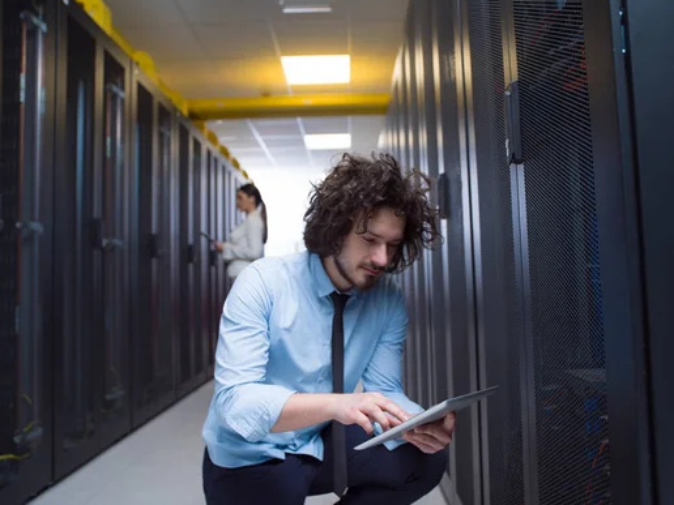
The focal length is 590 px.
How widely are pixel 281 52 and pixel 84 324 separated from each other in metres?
2.96

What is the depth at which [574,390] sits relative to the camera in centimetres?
87

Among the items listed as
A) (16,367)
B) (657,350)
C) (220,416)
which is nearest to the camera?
(657,350)

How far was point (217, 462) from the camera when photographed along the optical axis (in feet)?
4.34

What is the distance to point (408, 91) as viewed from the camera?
9.11 feet

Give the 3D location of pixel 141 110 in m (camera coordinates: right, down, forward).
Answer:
(-1.16, -0.84, 3.51)

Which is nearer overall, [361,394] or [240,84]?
[361,394]

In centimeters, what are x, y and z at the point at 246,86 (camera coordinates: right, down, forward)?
(-86, -157, 560)

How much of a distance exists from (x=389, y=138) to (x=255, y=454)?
9.36ft

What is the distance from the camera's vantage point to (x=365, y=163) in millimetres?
1349

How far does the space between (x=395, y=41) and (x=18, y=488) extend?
3.87m

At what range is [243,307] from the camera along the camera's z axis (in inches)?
49.3

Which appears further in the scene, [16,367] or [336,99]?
[336,99]

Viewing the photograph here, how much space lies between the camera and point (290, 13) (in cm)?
405

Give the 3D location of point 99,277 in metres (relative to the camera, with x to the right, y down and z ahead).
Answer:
(-1.13, 0.12, 2.83)

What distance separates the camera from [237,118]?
19.7ft

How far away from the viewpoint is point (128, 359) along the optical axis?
310cm

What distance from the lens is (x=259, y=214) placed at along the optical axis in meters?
4.79

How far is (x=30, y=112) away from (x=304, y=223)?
4.50 ft

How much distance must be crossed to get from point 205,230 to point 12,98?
282 cm

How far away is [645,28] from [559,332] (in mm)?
454

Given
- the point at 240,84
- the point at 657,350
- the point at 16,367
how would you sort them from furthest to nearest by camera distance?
the point at 240,84, the point at 16,367, the point at 657,350

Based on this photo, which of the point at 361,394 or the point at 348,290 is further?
the point at 348,290
